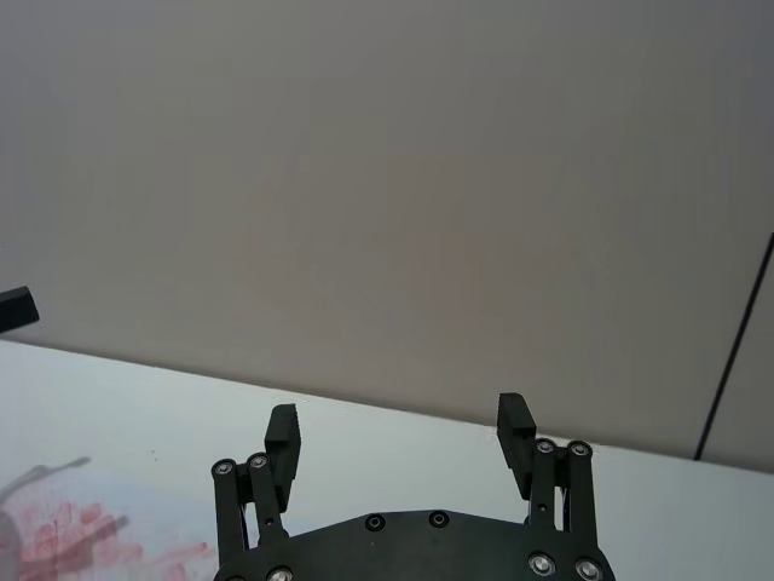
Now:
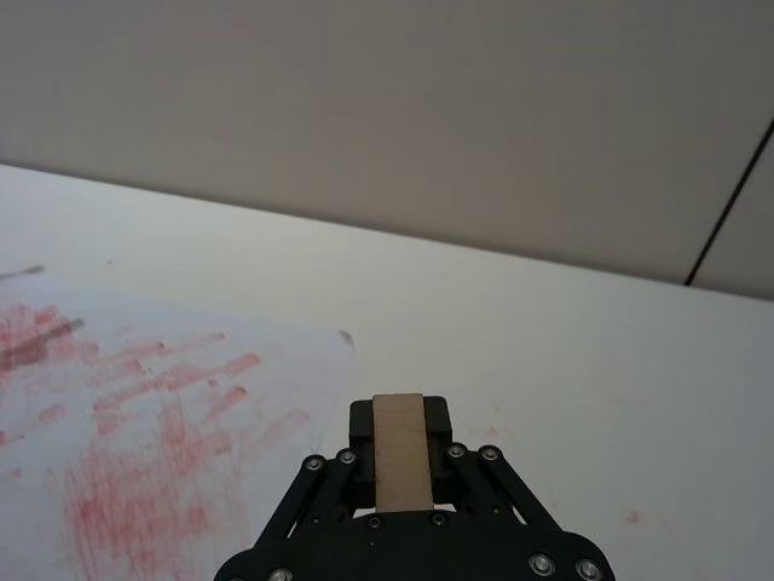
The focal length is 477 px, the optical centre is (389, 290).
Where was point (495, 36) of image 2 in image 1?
[501, 256]
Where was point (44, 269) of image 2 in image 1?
[89, 460]
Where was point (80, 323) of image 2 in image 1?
[125, 521]
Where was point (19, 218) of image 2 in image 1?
[67, 405]
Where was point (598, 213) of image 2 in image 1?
[603, 395]
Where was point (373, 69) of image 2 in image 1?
[398, 278]
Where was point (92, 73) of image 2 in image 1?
[151, 276]
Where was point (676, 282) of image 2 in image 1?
[686, 457]
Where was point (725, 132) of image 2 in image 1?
[704, 329]
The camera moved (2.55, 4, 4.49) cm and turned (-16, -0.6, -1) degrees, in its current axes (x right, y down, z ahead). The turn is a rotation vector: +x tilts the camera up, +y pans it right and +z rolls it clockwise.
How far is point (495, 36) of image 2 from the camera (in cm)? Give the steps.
In image 1: (501, 256)
Lens distortion: small
With the camera's turn undone = (501, 256) rotated by (16, 0.6, 1) degrees = (515, 118)
Shift in y = 118 - 36 = 82 px
Pixels from centre = 118 - 290 = -172 px
Depth = (focal length * move down - pixels from centre * move ahead) / shift = (477 * 4 - (-172) * 4.49) / 82 = (1908 - (-772.28)) / 82 = 2680.28 / 82 = 32.7 cm
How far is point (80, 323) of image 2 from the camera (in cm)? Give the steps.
In image 1: (125, 521)
Lens distortion: small
With the camera's turn undone = (125, 521) rotated by (16, 0.6, 1) degrees = (151, 368)
Shift in x = 151 - 80 = 71 px
Pixels from centre = 151 - 389 = -238 px
Depth = (focal length * move right - pixels from centre * move ahead) / shift = (477 * 2.55 - (-238) * 4.49) / 71 = (1216.35 - (-1068.62)) / 71 = 2284.97 / 71 = 32.2 cm
